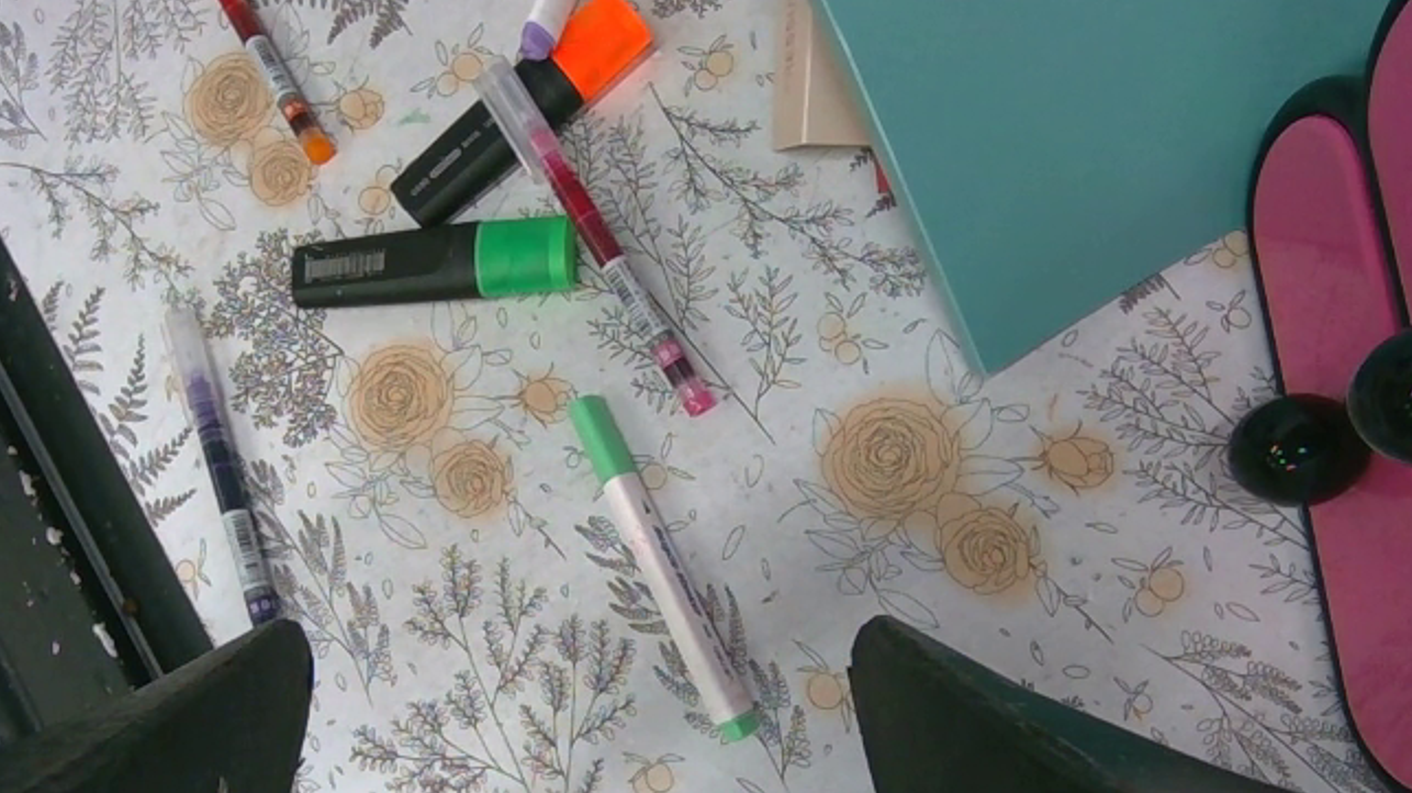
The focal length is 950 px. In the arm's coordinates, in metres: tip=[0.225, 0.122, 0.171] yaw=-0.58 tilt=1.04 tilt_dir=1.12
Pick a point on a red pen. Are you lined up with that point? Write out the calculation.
Red pen: at (255, 40)
Going straight down, the gripper lands at: (690, 653)
Gap right in the image ≈ -0.164 m
Gap up in the image ≈ 0.237 m
Image right, in the arm's axes = (cos(yaw), sin(yaw)) = (cos(-0.58), sin(-0.58)) = (0.836, -0.548)
Image up, in the arm's axes = (-sin(yaw), cos(yaw)) = (0.548, 0.836)
Move = gap right · image right + gap up · image up = -0.164 · (0.836, -0.548) + 0.237 · (0.548, 0.836) = (-0.007, 0.288) m
Target = tip + move = (0.225, 0.122) + (-0.007, 0.288) = (0.218, 0.410) m
Distance to move = √((-0.007)² + 0.288²) = 0.288 m
Lined up (within 0.02 m)? 0.288 ≥ 0.02, so no
